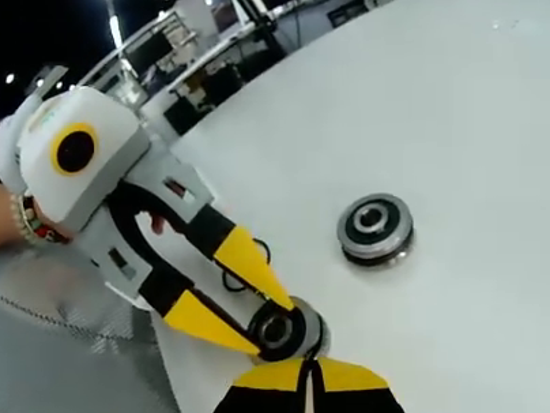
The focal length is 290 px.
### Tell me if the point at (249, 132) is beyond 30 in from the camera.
No.

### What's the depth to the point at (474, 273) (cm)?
11.2

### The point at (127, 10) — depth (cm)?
356.9

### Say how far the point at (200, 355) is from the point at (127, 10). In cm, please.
545.4

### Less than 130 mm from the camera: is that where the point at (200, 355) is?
No.

